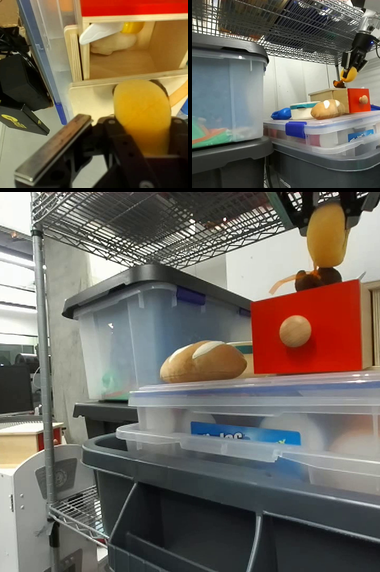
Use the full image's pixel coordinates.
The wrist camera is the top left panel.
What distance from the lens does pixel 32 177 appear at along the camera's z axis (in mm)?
80

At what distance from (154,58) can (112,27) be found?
121 millimetres

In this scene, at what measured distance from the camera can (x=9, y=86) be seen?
43.4cm

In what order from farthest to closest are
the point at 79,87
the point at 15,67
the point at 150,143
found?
1. the point at 15,67
2. the point at 79,87
3. the point at 150,143

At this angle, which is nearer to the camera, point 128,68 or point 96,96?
point 96,96

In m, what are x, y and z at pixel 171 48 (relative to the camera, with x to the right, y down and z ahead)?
(0.094, -0.055, 0.229)

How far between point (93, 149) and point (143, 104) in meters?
0.046

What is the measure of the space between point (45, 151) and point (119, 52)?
0.746 feet

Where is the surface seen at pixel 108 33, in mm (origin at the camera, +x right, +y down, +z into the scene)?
(14, -58, 184)

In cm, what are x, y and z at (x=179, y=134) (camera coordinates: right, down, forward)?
(4.6, 2.2, 10.2)

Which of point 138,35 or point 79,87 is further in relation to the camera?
point 138,35

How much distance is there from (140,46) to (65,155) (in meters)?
0.240

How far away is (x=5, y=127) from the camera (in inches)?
58.95

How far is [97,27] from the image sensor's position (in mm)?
168

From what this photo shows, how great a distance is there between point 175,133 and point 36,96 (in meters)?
0.450

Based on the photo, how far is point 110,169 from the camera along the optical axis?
8.8cm

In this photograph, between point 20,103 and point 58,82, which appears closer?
point 58,82

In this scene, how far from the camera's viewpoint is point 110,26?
0.177 m

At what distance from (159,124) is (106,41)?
6.00 inches

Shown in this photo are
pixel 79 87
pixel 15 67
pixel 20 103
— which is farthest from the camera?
pixel 20 103

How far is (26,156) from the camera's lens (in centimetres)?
130.3

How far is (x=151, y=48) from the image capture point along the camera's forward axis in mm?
284

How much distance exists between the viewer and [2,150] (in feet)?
4.539
